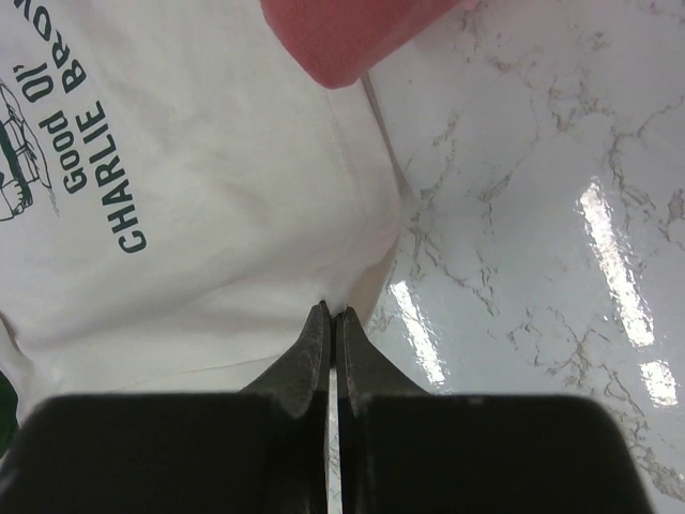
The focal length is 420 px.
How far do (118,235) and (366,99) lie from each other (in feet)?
0.682

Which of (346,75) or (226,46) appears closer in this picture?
(346,75)

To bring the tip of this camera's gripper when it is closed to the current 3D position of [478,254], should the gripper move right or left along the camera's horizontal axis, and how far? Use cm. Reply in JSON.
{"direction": "right", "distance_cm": 6.6}

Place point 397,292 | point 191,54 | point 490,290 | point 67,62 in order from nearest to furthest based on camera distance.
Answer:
point 490,290 → point 397,292 → point 191,54 → point 67,62

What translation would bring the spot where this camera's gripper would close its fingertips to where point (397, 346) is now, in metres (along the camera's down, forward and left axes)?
(0.026, 0.074, -0.032)

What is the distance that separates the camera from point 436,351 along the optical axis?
214 mm

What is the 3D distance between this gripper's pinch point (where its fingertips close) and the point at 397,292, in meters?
0.074

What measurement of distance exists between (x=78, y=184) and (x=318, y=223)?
0.200 metres

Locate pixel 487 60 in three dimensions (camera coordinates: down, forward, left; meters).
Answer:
(-0.083, 0.174, -0.062)

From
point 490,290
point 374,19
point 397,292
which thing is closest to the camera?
point 374,19

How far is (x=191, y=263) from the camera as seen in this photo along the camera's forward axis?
27.4 cm

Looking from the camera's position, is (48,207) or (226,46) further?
(48,207)

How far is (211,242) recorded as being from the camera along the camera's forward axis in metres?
0.263

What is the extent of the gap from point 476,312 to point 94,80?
0.281 m

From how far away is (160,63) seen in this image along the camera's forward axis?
0.815 ft

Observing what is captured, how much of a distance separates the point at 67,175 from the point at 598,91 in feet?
1.108

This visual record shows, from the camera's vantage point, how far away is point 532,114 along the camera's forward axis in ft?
0.562

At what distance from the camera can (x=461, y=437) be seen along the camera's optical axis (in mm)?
32

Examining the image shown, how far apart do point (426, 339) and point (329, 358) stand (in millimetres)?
125

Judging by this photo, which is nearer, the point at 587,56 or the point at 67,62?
the point at 587,56

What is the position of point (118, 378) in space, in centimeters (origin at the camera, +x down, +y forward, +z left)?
(9.7, 33.4, 17.9)

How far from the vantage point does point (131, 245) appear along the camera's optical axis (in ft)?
0.968

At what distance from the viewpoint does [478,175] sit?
186mm

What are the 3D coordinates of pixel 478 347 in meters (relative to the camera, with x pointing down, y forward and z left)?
(0.044, 0.204, -0.068)

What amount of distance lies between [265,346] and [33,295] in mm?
246

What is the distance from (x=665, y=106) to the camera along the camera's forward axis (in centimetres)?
15.2

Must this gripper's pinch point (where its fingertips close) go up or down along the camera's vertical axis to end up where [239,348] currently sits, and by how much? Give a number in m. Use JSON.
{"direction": "down", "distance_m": 0.039}
